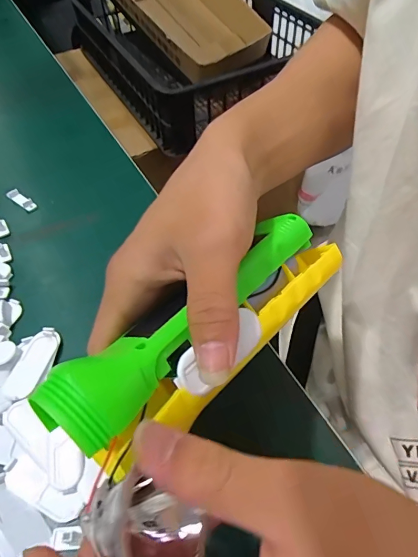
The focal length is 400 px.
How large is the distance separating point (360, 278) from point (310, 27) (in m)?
0.771

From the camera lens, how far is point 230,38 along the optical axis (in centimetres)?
98.7

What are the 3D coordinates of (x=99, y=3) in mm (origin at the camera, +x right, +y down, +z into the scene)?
(-274, -686, 981)

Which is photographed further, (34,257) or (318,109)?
(34,257)

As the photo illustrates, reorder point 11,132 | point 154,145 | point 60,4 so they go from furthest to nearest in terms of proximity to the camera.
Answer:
point 60,4, point 154,145, point 11,132

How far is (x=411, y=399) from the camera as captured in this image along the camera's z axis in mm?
282

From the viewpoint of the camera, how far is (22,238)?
349 millimetres

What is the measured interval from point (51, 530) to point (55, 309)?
0.475 ft

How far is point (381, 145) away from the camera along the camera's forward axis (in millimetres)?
238

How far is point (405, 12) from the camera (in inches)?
8.10

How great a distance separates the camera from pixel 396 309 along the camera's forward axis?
0.877 feet

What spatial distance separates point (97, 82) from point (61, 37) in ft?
2.217

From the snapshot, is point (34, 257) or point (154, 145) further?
point (154, 145)

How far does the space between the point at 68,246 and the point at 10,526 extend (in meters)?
0.203

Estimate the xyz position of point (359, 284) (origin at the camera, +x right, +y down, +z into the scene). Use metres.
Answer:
(0.101, 0.003, 0.268)

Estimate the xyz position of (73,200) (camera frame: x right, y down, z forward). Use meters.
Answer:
(-0.130, -0.075, 0.384)

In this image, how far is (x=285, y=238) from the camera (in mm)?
215

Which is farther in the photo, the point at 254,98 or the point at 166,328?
the point at 254,98

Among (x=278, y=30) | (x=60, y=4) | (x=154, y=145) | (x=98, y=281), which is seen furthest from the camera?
(x=60, y=4)

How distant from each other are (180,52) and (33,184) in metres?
0.587

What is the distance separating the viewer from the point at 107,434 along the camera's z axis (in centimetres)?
14.2

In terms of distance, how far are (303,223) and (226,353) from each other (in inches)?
3.97

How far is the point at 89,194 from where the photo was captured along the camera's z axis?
0.394 m
